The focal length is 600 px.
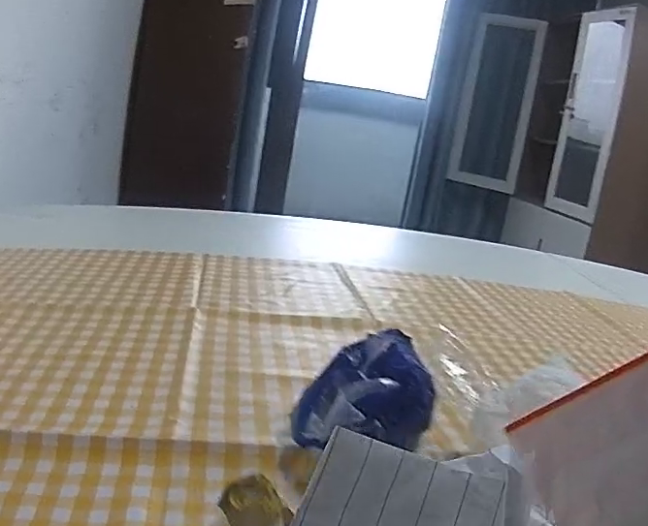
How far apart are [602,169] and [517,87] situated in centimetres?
99.1

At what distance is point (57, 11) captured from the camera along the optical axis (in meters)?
1.326

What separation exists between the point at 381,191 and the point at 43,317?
11.250 feet

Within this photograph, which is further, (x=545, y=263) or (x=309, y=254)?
(x=545, y=263)

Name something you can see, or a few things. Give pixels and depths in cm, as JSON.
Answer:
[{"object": "blue plastic bag", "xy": [370, 392], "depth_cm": 35.2}]

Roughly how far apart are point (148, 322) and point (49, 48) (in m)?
1.111

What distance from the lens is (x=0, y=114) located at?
3.634ft

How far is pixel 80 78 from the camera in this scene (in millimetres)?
1636

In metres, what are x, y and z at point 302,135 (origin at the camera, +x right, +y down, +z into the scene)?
(-0.145, -0.824, 3.763)

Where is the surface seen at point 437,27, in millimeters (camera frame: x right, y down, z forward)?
(673, -1538, 3570)

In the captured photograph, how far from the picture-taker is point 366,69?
11.947 ft

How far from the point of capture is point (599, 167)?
249.8 cm

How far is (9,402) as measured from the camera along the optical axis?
38.6 centimetres

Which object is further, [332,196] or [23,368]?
[332,196]

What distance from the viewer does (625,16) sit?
236.7 centimetres

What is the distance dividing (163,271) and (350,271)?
0.262m

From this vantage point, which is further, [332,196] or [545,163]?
[332,196]

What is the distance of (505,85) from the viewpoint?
3283 millimetres
